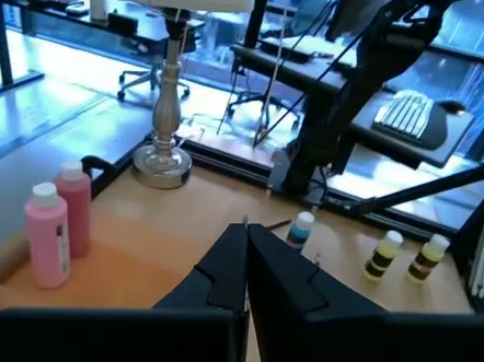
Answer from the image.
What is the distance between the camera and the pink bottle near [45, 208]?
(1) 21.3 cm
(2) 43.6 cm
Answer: 2
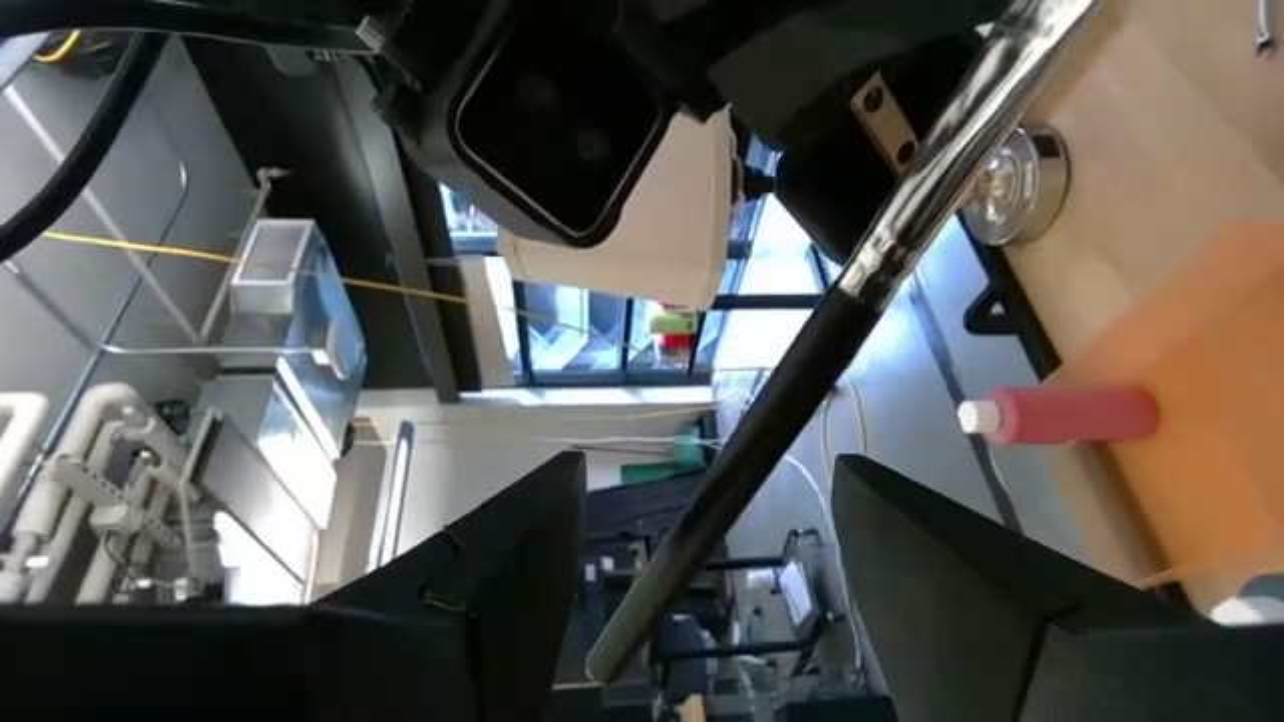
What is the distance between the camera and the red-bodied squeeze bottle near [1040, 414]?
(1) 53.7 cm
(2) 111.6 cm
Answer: 1
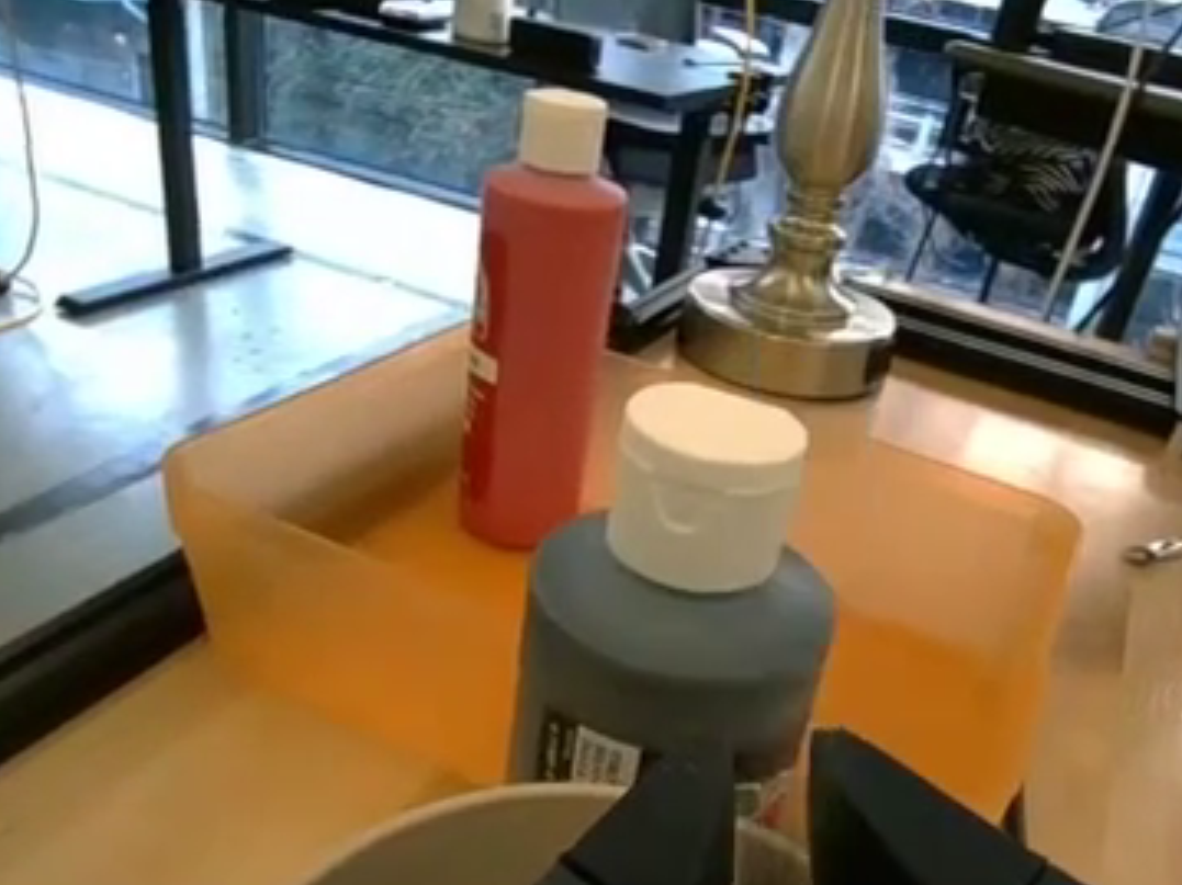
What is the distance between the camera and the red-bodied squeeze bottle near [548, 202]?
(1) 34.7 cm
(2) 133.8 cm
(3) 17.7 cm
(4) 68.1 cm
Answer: 1
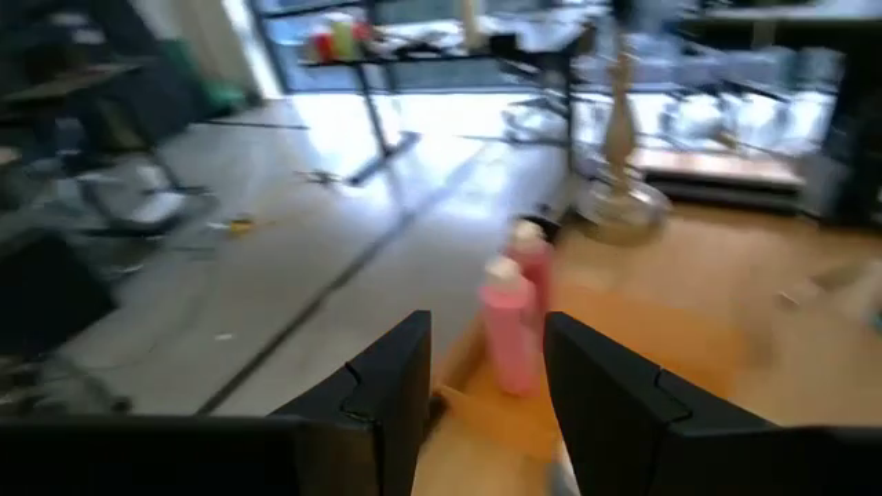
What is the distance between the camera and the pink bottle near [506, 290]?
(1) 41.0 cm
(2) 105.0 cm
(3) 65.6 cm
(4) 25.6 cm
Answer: 1
